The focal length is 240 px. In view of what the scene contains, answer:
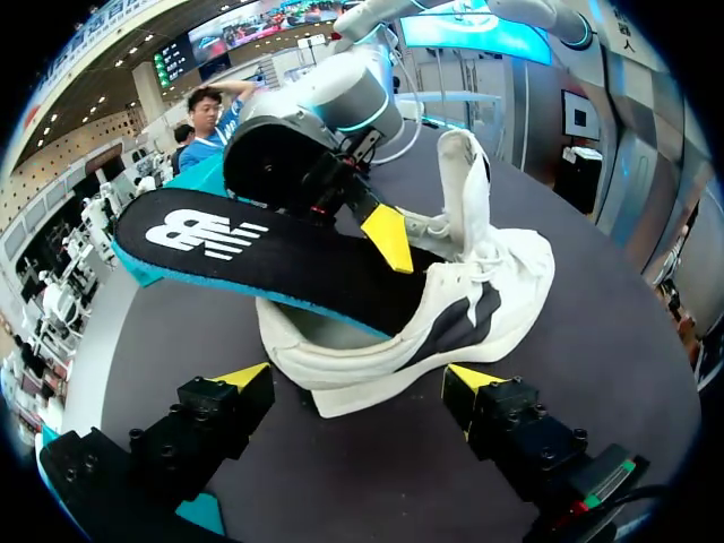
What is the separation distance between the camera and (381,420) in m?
0.174

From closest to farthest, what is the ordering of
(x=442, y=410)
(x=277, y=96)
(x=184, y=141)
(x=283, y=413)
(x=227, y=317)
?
(x=442, y=410), (x=283, y=413), (x=277, y=96), (x=227, y=317), (x=184, y=141)

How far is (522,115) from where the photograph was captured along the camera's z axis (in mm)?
1174

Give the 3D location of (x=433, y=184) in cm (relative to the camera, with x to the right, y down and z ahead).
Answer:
(14.2, -17.8, 42.2)

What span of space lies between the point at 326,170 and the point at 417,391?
0.196 m

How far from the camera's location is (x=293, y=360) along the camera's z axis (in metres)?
0.134

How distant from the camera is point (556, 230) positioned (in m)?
0.283

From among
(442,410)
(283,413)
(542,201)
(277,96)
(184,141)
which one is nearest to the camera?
(442,410)

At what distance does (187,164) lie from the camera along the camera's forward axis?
96.9 centimetres

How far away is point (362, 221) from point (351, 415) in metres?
0.158

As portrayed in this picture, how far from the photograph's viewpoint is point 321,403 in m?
0.175

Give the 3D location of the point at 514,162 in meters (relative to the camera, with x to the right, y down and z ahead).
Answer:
(1.280, -0.953, 1.515)

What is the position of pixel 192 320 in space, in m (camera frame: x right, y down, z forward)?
(-0.252, 0.066, 0.294)

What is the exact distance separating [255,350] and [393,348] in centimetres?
18.2

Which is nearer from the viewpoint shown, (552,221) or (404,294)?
(404,294)

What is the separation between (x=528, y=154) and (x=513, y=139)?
17.7 centimetres

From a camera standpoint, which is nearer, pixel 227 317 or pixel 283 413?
pixel 283 413

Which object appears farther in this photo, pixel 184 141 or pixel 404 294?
pixel 184 141

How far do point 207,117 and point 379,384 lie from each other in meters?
1.437

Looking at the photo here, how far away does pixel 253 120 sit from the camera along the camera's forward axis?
13.9 cm

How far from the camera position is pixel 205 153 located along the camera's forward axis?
0.978 meters

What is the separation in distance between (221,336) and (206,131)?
4.289ft

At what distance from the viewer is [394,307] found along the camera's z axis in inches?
5.47
